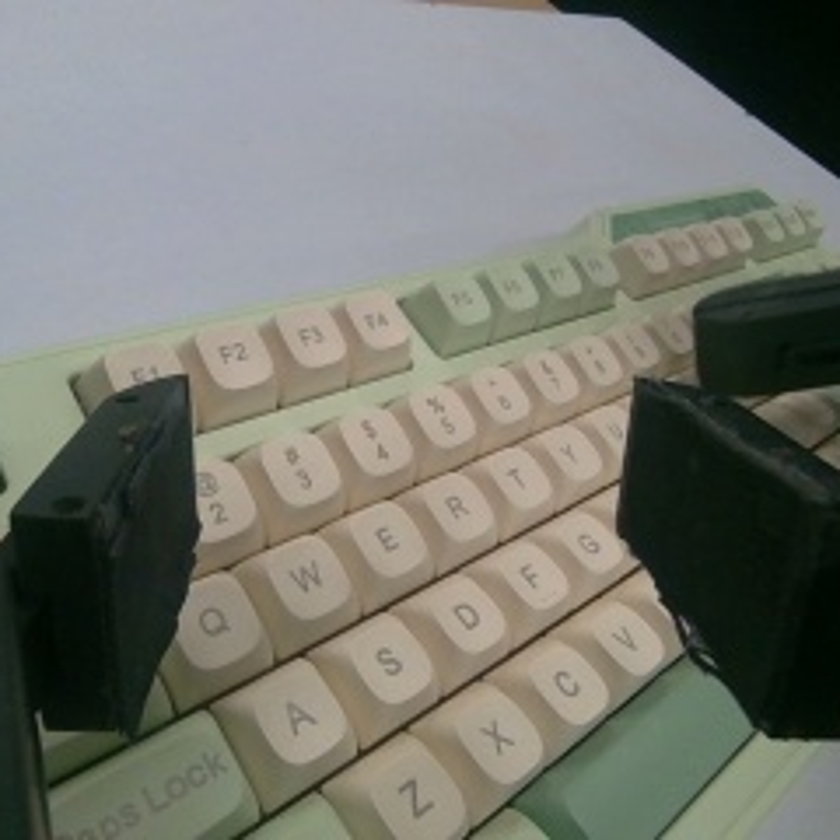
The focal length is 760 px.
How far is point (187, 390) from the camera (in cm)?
10.1
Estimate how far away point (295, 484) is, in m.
0.14
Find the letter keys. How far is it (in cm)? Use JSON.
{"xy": [379, 540], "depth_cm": 14.0}
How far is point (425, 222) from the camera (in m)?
0.28
